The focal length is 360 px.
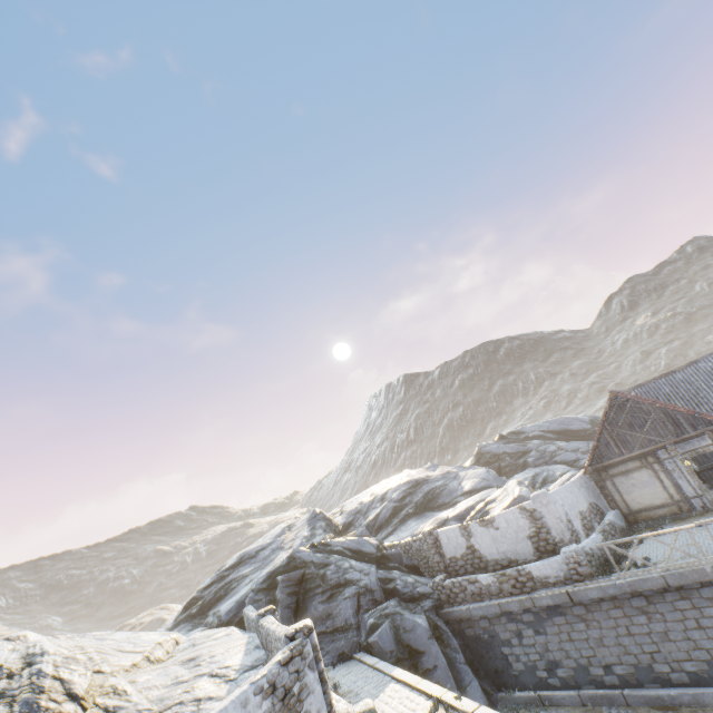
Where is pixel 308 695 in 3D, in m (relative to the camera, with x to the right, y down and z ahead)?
(-1.07, 7.49, 7.88)

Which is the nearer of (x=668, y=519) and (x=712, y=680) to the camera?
(x=712, y=680)

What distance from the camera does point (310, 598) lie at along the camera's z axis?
17281mm

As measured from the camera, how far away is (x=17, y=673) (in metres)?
11.1

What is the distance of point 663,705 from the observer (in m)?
11.0

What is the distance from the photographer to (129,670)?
1432cm

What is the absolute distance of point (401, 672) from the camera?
11805mm

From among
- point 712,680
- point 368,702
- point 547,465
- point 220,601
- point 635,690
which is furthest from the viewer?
point 547,465

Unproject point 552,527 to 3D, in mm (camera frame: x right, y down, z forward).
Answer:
(8154, 7132, 14867)

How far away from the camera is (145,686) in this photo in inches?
464

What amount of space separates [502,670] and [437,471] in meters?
20.0

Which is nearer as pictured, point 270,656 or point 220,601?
point 270,656

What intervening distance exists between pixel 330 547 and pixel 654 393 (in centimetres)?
2129

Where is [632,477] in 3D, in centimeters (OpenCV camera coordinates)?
(1323, 580, 1711)

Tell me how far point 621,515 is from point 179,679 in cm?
1959

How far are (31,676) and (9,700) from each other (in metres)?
0.81

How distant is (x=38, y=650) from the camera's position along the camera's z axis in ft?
40.0

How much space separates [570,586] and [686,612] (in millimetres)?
3203

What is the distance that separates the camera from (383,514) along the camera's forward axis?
1098 inches

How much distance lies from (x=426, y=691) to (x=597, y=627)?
277 inches

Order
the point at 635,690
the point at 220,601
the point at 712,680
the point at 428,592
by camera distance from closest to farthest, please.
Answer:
1. the point at 712,680
2. the point at 635,690
3. the point at 428,592
4. the point at 220,601

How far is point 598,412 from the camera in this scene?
62.5m

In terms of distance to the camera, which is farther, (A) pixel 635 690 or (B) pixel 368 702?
(A) pixel 635 690
